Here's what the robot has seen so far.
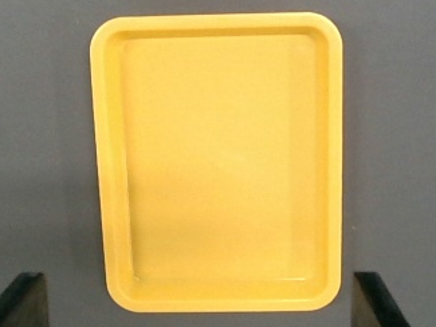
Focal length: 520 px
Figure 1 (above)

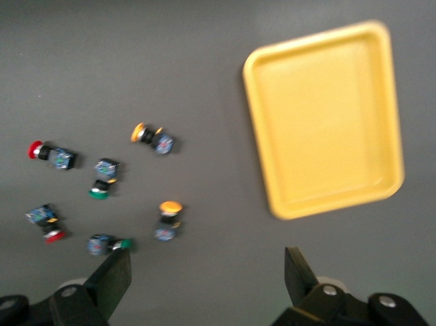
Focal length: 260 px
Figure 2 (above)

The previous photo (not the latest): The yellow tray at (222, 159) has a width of 0.27 meters.
